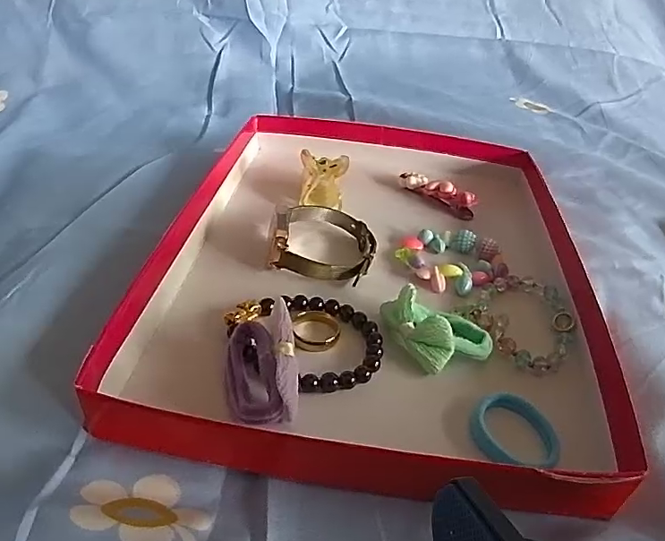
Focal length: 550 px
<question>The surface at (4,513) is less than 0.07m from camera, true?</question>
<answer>no</answer>
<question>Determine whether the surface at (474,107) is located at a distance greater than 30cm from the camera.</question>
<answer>yes</answer>
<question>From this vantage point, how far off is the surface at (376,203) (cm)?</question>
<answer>36.3cm</answer>
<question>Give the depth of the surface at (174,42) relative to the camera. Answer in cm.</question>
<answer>54.9cm</answer>
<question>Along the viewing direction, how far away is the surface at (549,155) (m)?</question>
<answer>0.428m</answer>
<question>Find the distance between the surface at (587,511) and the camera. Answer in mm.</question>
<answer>174mm</answer>
